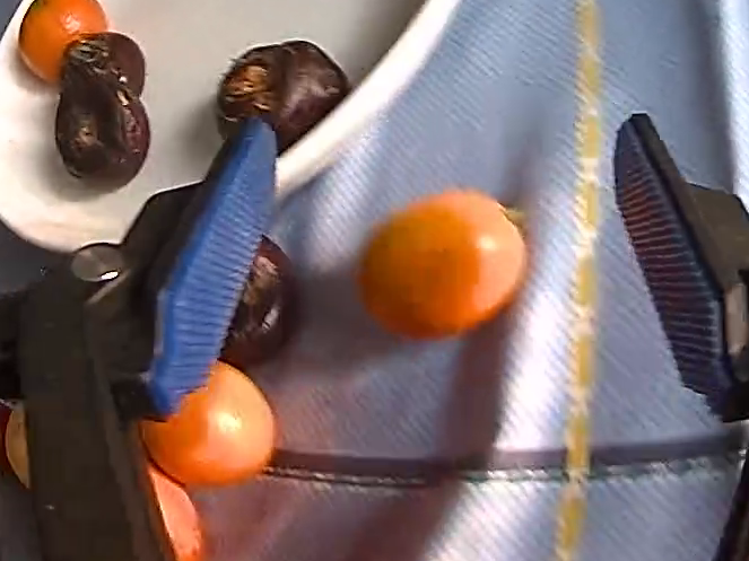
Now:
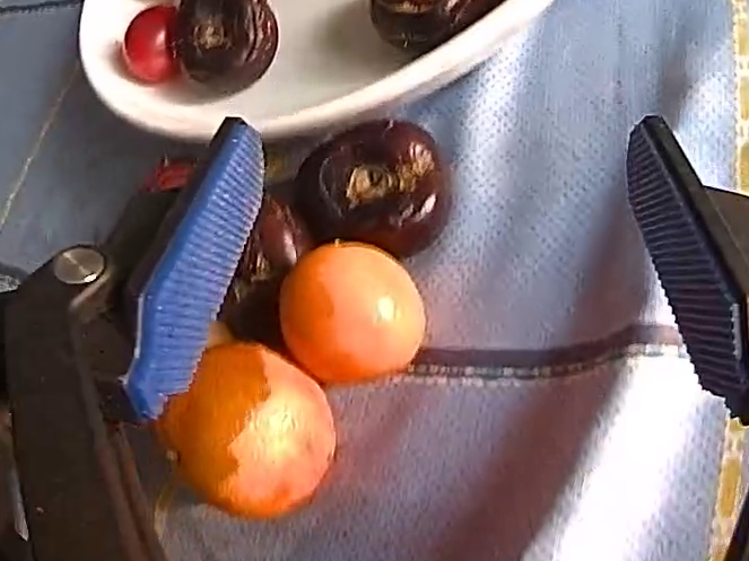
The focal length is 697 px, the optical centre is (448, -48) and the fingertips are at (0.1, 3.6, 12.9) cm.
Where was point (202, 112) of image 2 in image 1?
[82, 212]
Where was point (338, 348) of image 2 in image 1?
[191, 454]
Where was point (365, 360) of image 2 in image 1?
[218, 465]
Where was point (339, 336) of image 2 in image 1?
[192, 443]
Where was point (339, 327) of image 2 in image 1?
[192, 435]
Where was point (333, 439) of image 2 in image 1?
[200, 535]
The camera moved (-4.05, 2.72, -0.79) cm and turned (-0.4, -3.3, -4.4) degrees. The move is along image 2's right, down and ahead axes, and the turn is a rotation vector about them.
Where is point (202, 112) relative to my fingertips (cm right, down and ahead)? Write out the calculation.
Match in image 1: (82, 212)
Lens distortion: too large to triangulate
Depth by eye ≈ 23.4 cm
Right of the camera ≈ -8.8 cm
Down from the camera ≈ 5.7 cm
Offset = (right, down, depth) − fingertips = (-8.8, 5.7, 23.4) − (0.1, 3.6, 12.9) = (-8.9, 2.1, 10.5) cm
Between the fingers? no
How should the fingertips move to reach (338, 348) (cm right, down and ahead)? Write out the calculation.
Match in image 1: (191, 454)
Lens distortion: too large to triangulate
Depth by eye ≈ 14.2 cm
Right of the camera ≈ -2.6 cm
Down from the camera ≈ 9.2 cm
Offset = (right, down, depth) − fingertips = (-2.6, 9.2, 14.2) − (0.1, 3.6, 12.9) = (-2.7, 5.6, 1.3) cm
Between the fingers? no
